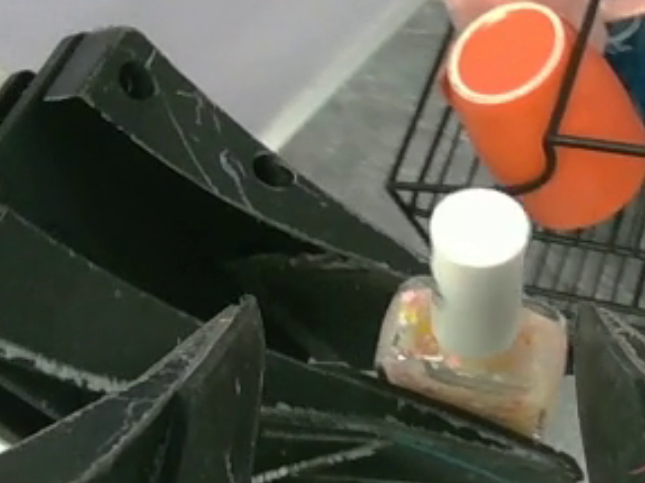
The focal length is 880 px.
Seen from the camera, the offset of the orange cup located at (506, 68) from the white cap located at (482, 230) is 2.7 centimetres to the right, 6.6 centimetres up and 26.0 centimetres forward.
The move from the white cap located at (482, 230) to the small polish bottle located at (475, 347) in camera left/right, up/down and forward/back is 0.0 centimetres to the left, 2.1 centimetres down and 1.7 centimetres forward.
